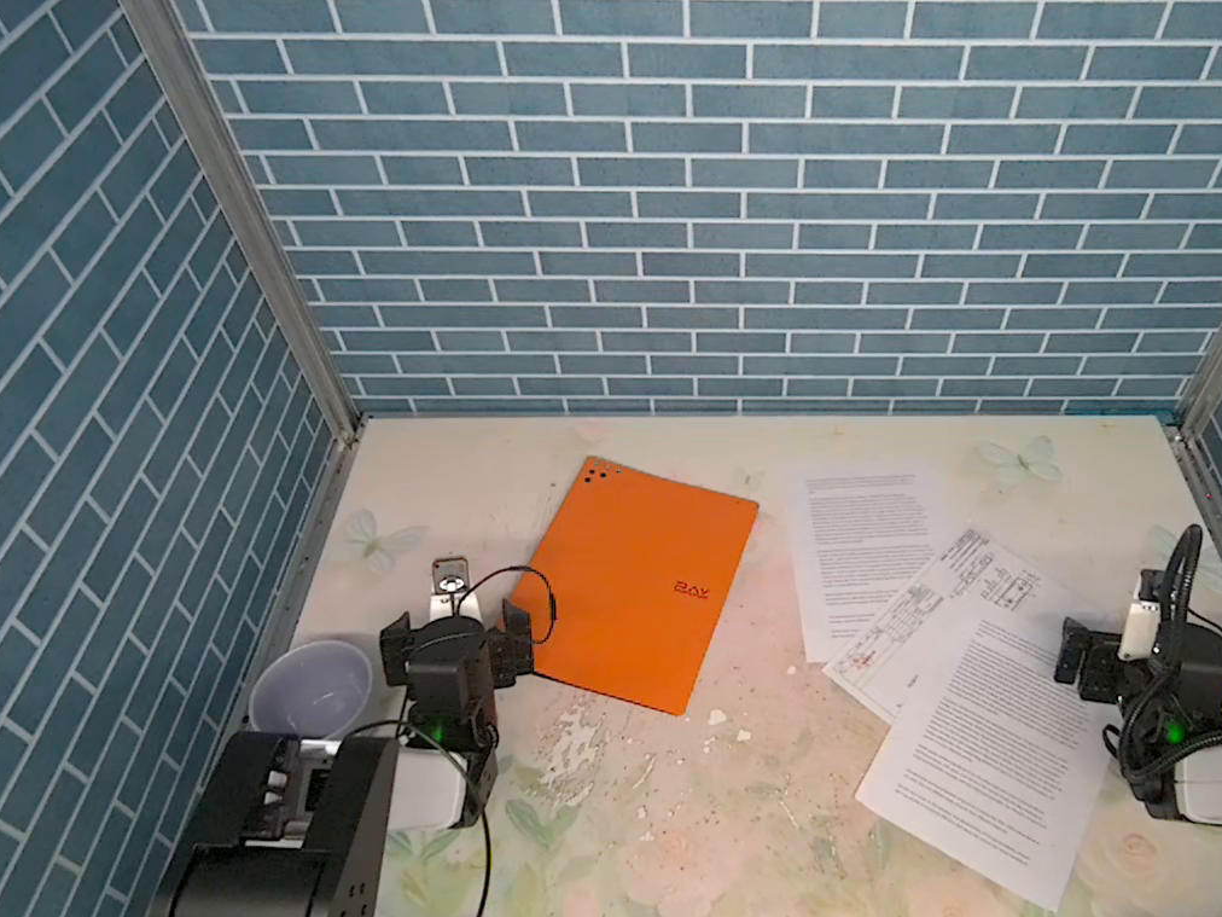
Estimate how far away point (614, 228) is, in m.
1.053
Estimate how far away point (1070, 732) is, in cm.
94.6
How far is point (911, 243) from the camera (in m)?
1.066
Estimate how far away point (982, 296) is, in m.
1.130
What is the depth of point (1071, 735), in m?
0.944
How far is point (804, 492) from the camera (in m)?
1.165
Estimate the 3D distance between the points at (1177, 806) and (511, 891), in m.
0.590
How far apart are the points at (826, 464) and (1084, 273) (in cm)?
40.3
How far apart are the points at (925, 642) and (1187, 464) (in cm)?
50.6
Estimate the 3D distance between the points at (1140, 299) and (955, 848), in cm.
71.7
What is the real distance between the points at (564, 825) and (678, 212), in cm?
68.5
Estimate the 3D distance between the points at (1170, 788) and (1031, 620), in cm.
35.2
